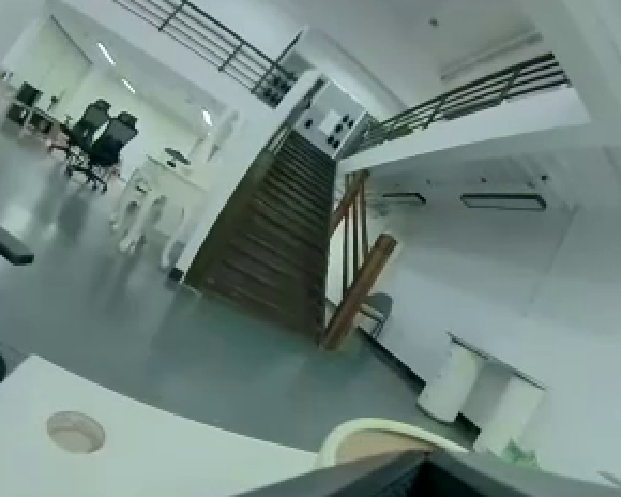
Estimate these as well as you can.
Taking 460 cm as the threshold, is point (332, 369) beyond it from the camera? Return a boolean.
False
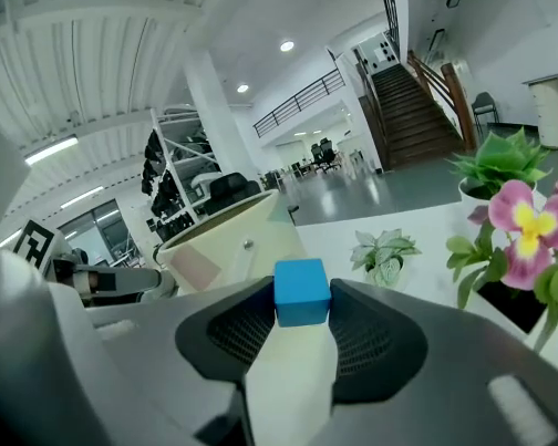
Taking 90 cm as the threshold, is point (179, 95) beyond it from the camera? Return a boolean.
True
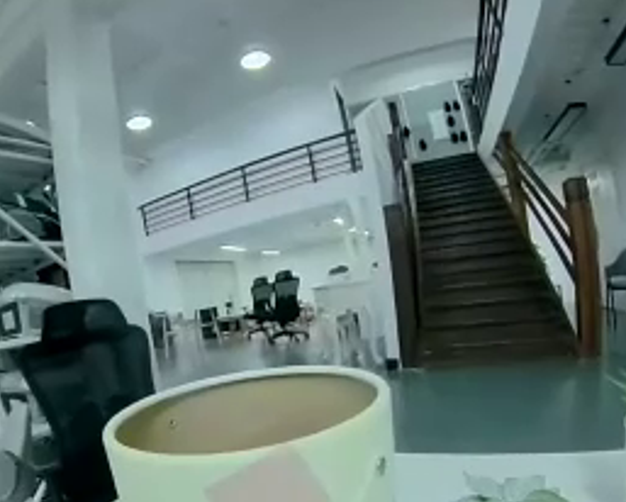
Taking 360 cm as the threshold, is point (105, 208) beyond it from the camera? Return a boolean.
False
